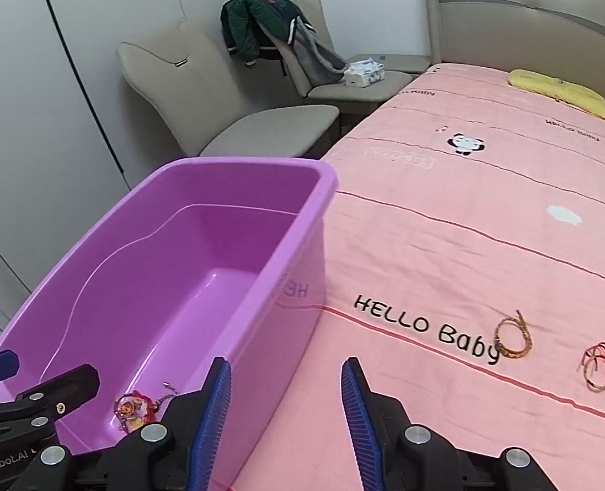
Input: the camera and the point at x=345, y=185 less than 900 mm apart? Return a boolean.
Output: True
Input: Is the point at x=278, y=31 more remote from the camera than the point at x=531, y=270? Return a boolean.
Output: True
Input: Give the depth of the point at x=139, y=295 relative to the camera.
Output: 407 mm
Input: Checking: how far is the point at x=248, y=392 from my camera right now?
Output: 261 mm
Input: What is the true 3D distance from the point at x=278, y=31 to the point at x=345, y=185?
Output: 909 mm
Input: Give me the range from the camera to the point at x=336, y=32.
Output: 1808 mm
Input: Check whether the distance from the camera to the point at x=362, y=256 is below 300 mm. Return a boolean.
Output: False
